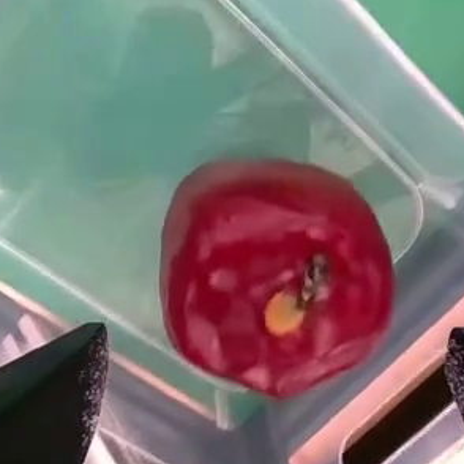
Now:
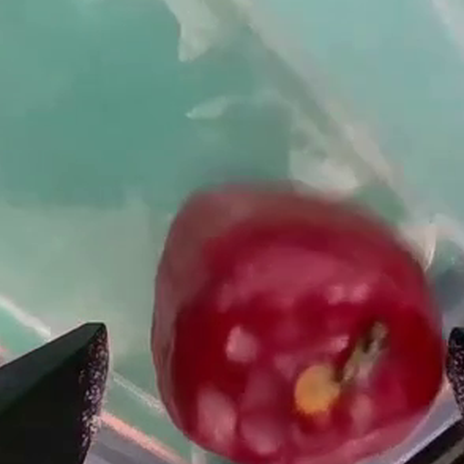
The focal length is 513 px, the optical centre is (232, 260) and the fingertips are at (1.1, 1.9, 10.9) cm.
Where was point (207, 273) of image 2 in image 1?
[190, 224]
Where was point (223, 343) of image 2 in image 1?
[207, 278]
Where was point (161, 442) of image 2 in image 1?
[189, 394]
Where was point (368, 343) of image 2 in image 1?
[312, 269]
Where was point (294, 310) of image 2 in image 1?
[261, 248]
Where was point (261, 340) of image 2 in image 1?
[237, 275]
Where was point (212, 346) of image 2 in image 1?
[199, 281]
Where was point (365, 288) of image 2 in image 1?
[319, 226]
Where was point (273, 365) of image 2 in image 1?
[248, 295]
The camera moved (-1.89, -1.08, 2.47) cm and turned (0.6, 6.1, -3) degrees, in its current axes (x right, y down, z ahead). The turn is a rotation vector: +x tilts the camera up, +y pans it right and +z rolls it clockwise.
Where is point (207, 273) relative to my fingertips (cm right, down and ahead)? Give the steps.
Match in image 1: (190, 224)
Lens distortion: small
Corrected for the turn = (190, 224) rotated by (-0.6, -6.1, 3) degrees = (136, 225)
Disparity in x = 136 - 207 = -71 px
Pixels from centre = 136 - 232 = -96 px
Depth = (focal length * move right - pixels from centre * move ahead) / disparity = (513 * (-1.89) - (-96) * 2.47) / (-71) = (-969.57 - (-237.12)) / (-71) = -732.45 / (-71) = 10.3 cm
Right of the camera = (x - centre x) * depth / focal length = (207 - 232) * 10.3 / 513 = -0.5 cm
Down from the camera = (y - centre y) * depth / focal length = (273 - 260) * 10.3 / 513 = 0.3 cm
Offset = (right, down, depth) - fingertips = (-0.5, 0.3, 10.3) - (1.1, 1.9, 10.9) = (-1.6, -1.6, -0.6) cm
Between the fingers? maybe
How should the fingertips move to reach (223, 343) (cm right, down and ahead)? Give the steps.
Match in image 1: (207, 278)
Lens distortion: small
Corrected for the turn = (207, 278) rotated by (-0.6, -6.1, 3) degrees = (151, 281)
Disparity in x = 151 - 223 = -72 px
Pixels from centre = 151 - 232 = -81 px
Depth = (focal length * move right - pixels from centre * move ahead) / disparity = (513 * (-1.89) - (-81) * 2.47) / (-72) = (-969.57 - (-200.07)) / (-72) = -769.5 / (-72) = 10.7 cm
Right of the camera = (x - centre x) * depth / focal length = (223 - 232) * 10.7 / 513 = -0.2 cm
Down from the camera = (y - centre y) * depth / focal length = (343 - 260) * 10.7 / 513 = 1.7 cm
Offset = (right, down, depth) - fingertips = (-0.2, 1.7, 10.7) - (1.1, 1.9, 10.9) = (-1.3, -0.2, -0.2) cm
Between the fingers? yes
